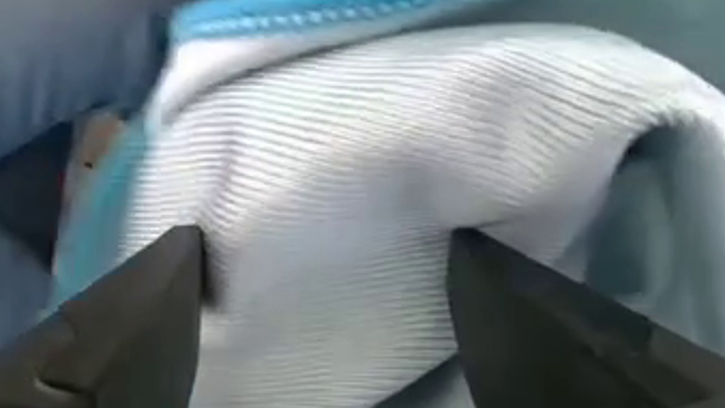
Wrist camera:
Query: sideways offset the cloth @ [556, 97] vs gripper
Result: That's 1.1 inches to the right.
